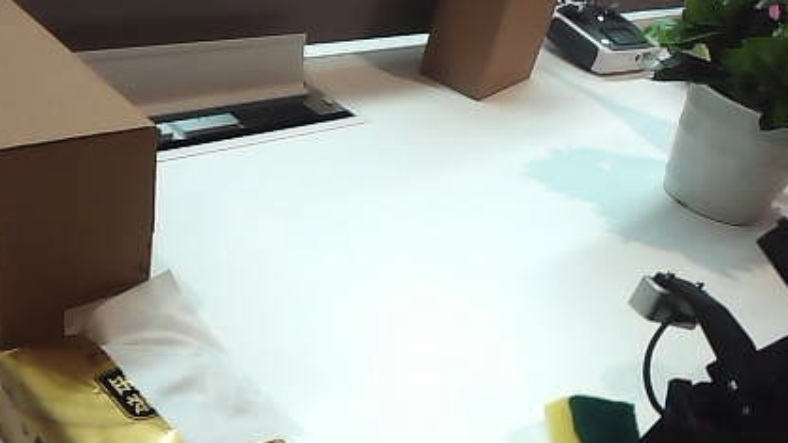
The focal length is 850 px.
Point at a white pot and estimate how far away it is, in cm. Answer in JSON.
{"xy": [728, 168], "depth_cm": 92.7}
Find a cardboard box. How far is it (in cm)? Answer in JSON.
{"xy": [4, 168], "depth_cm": 40.4}
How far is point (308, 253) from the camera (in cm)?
71.3
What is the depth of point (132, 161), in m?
0.451
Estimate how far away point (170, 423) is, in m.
0.437
